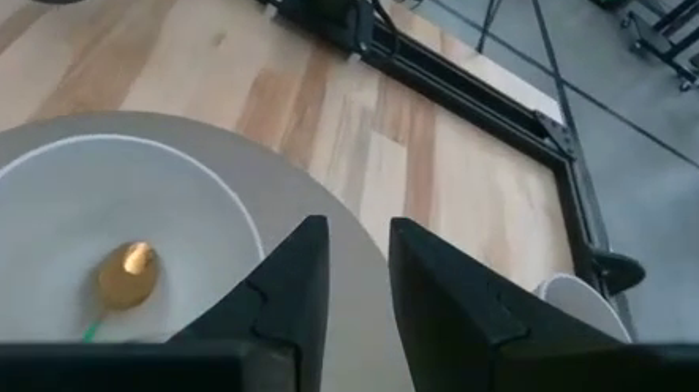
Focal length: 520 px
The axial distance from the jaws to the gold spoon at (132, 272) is 6.3 in.
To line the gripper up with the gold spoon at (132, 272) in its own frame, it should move 4.6 in left and 4.6 in down.
